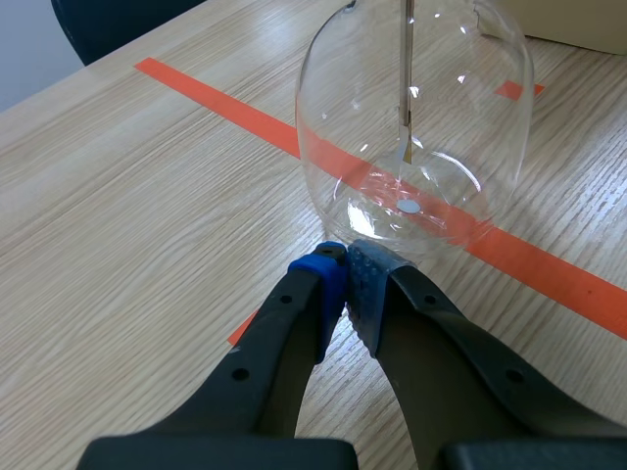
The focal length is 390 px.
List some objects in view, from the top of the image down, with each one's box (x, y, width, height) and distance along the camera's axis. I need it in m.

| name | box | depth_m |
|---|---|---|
| dark blue chair | [52, 0, 152, 65] | 0.425 |
| orange tape | [136, 58, 491, 281] | 0.151 |

